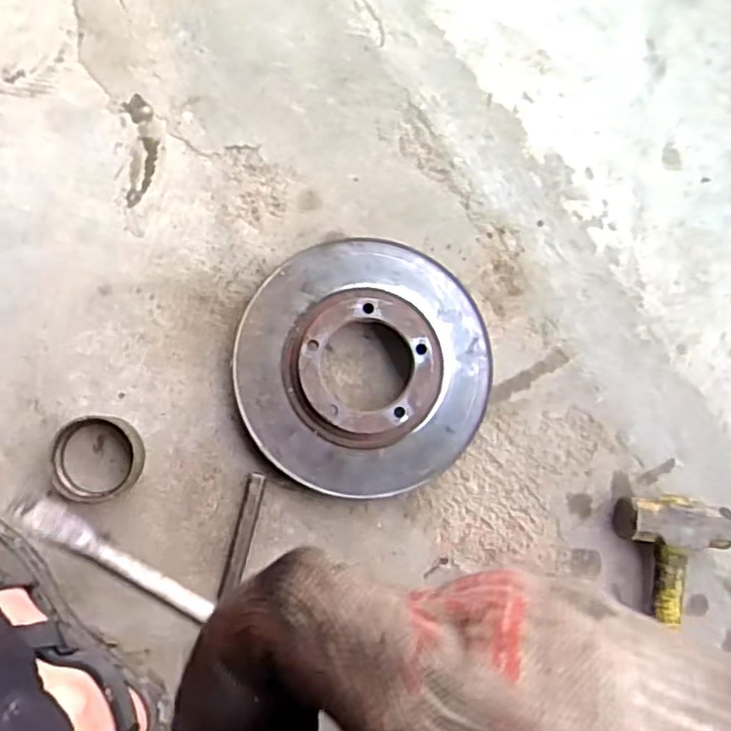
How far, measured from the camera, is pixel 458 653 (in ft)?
0.444

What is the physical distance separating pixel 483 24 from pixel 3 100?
50.6cm

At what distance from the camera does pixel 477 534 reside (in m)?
0.669

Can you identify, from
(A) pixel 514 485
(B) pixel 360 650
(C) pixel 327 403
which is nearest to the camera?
(B) pixel 360 650

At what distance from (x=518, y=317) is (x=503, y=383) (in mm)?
70

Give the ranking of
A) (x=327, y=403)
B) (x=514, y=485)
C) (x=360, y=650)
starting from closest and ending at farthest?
(x=360, y=650), (x=327, y=403), (x=514, y=485)

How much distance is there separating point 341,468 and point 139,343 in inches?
9.03

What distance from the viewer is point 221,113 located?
675 millimetres

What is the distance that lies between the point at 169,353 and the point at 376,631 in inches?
21.68

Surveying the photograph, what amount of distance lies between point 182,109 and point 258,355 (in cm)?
26.4

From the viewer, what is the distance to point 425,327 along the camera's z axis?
0.652 metres

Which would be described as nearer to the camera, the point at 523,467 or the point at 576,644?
the point at 576,644

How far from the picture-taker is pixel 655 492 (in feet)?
2.271

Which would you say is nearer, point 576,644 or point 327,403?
point 576,644

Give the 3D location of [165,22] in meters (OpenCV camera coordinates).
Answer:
(-0.203, -0.347, 0.678)

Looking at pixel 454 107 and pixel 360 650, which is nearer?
pixel 360 650

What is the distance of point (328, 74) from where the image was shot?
69.4 cm

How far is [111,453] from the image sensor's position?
63.6cm

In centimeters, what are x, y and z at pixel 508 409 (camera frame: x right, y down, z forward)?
(14.6, 4.5, 68.2)

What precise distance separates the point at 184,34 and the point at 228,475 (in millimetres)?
445

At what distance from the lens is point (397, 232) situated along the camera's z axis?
0.682 metres

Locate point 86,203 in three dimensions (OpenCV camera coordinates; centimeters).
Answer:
(-27.1, -15.8, 65.2)

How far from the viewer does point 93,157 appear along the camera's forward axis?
658 millimetres
